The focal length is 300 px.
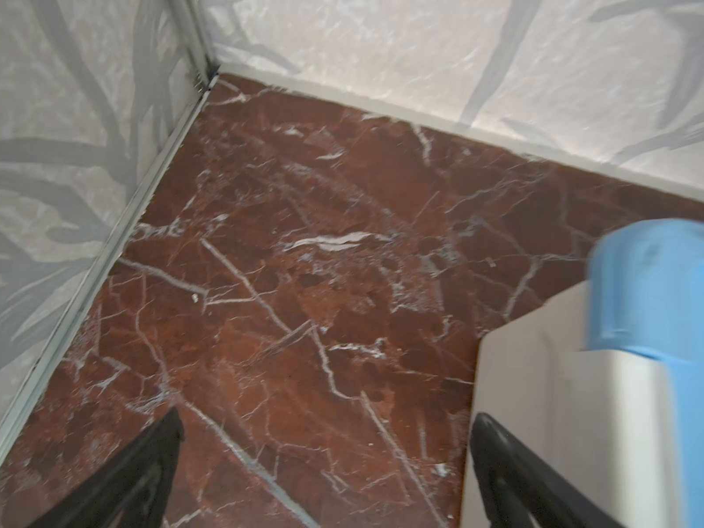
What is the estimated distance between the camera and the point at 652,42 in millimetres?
319

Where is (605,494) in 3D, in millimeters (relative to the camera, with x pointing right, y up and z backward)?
(97, -84, -125)

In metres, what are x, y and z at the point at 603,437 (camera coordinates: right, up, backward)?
(0.102, -0.066, -0.132)

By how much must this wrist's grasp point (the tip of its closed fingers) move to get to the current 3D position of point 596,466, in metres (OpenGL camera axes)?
(0.110, -0.027, -0.039)

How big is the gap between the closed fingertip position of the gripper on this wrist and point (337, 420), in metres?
0.201

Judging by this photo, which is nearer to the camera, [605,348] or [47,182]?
[605,348]

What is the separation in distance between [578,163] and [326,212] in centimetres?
34.0

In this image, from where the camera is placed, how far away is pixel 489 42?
34.6cm

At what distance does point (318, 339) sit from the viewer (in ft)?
0.975

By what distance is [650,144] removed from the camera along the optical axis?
409 millimetres

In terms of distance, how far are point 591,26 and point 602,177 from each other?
0.168 m

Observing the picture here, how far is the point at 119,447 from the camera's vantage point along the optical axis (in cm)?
24.5

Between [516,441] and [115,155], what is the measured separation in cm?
45.1

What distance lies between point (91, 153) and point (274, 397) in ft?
1.052

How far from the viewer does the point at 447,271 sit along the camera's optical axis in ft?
1.113

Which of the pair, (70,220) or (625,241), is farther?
(70,220)

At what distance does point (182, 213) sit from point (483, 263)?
346mm

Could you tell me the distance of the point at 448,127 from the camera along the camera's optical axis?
416 mm

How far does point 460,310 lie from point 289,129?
0.956 feet

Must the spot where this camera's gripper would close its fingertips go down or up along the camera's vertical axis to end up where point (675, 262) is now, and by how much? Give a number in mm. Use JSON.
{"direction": "up", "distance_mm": 52}

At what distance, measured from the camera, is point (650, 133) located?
39.6 cm

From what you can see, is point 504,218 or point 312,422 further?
point 504,218

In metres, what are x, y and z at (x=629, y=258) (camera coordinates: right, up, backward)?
(0.131, 0.002, -0.154)

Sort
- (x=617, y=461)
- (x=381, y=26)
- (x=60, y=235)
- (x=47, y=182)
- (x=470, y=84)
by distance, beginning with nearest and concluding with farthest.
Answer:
1. (x=617, y=461)
2. (x=47, y=182)
3. (x=60, y=235)
4. (x=381, y=26)
5. (x=470, y=84)

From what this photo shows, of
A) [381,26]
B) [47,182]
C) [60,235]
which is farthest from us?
[381,26]

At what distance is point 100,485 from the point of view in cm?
6.1

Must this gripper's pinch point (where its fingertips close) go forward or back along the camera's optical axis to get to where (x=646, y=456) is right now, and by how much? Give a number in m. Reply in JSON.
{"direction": "forward", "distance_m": 0.030}
